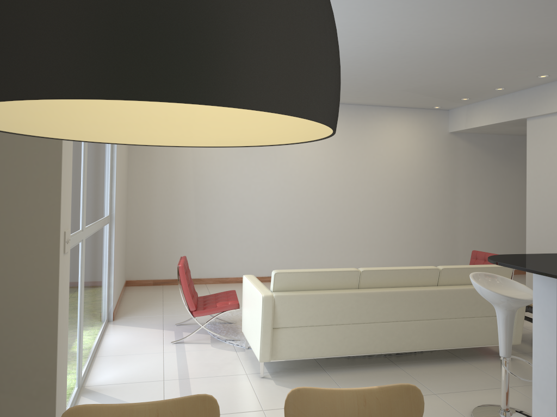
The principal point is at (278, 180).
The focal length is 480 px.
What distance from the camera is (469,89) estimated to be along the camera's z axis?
737 centimetres

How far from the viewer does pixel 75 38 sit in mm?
506

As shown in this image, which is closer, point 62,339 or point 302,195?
point 62,339

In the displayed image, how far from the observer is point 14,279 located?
2.14m

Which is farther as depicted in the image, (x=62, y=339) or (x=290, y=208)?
(x=290, y=208)

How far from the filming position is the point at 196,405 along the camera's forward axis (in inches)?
65.1

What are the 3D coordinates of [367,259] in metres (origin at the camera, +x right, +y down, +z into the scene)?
(1.63, 1.46, 8.80)

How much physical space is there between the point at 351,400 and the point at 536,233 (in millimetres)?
6440

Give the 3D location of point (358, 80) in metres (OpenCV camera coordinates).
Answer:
(1.15, -1.43, 6.91)

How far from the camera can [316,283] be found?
13.6ft

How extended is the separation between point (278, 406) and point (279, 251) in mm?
4874

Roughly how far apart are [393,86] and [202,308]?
4.30 metres

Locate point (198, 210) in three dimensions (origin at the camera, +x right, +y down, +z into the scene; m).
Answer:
(-1.34, 0.52, 8.10)

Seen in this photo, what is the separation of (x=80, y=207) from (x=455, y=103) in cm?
697

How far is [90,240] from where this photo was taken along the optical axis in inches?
166

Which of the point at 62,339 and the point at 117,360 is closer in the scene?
the point at 62,339

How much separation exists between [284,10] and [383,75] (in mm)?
6289

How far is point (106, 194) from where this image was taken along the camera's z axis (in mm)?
5397

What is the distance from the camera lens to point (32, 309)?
7.07ft

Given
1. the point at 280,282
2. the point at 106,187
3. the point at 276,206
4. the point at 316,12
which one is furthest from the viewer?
the point at 276,206

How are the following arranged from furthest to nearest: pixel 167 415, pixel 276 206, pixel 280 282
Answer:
pixel 276 206, pixel 280 282, pixel 167 415

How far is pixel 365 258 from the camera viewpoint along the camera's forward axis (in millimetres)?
8790

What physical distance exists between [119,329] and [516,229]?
25.4ft
